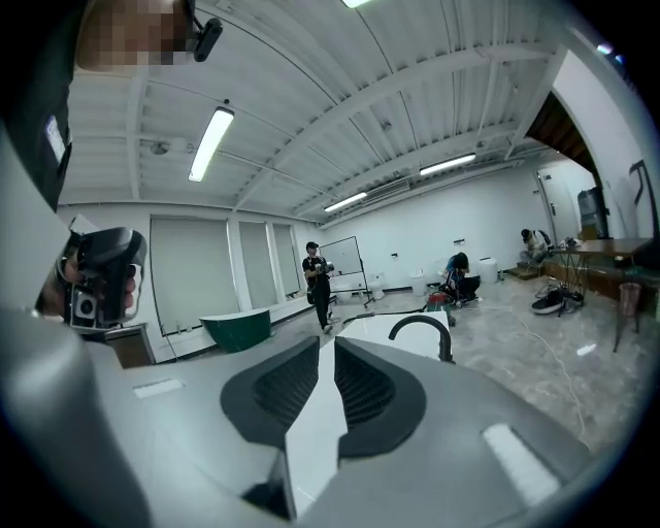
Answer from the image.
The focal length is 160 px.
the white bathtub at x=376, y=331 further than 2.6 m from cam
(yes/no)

No

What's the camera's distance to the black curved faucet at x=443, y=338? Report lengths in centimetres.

40.4 cm

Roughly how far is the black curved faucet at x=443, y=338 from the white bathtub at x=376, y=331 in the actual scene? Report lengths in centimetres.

75.1 cm

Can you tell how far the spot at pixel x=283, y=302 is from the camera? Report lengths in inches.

157.0 in

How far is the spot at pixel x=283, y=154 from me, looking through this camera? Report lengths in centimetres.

203.5 cm

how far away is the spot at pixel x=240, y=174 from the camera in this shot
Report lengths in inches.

93.2 in

